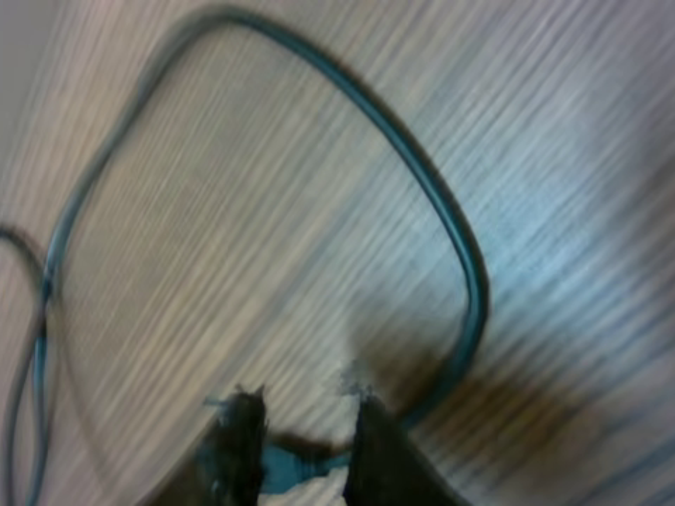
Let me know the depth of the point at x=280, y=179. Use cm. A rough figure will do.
14
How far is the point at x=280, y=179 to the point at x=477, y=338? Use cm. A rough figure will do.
7
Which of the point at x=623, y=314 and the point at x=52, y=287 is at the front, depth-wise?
point at x=623, y=314
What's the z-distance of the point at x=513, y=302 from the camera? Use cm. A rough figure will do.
11
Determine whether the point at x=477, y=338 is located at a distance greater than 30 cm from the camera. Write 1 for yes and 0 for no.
0
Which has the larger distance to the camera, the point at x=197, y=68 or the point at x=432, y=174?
point at x=197, y=68
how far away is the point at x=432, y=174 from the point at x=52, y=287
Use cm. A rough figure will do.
18
